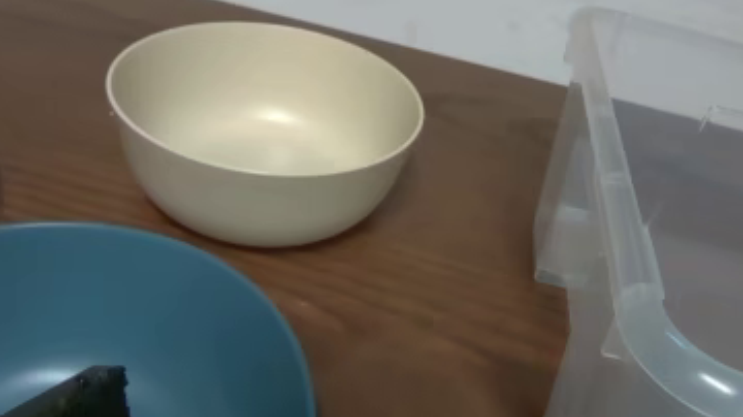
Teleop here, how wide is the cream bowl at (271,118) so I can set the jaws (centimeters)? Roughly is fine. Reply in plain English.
For the cream bowl at (271,118), the width is 15 cm.

